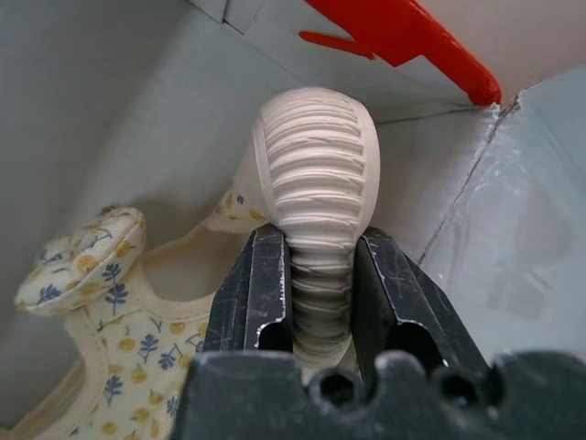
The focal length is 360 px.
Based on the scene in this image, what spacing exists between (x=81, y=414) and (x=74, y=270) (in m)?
0.062

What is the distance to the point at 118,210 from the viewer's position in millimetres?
136

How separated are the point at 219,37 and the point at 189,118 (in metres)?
0.040

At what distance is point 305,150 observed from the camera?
80 mm

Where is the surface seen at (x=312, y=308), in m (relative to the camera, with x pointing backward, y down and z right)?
(-0.080, 0.020, 0.005)

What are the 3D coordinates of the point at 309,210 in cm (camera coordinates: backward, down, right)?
(-7.9, -0.2, 0.4)

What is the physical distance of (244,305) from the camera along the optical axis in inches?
2.51

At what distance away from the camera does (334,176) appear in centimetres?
7.8

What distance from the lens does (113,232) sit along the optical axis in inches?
5.12

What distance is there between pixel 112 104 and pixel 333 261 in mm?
143

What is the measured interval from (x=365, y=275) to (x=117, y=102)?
0.151 m

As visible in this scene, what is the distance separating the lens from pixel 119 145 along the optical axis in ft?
0.572

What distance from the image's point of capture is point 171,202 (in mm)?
183

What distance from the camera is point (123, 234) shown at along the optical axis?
0.427ft

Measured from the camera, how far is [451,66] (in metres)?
0.099

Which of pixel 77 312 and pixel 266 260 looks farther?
pixel 77 312

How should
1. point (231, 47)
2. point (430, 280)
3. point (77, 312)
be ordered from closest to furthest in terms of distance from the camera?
point (430, 280), point (77, 312), point (231, 47)

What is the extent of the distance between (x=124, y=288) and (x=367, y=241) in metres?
0.089

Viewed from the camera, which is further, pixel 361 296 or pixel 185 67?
pixel 185 67

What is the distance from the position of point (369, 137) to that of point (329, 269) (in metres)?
0.032

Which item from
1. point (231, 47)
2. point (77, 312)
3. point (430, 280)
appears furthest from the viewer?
point (231, 47)

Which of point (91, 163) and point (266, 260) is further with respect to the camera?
point (91, 163)

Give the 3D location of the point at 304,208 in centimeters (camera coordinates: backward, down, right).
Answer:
(-7.9, -0.2, 0.3)
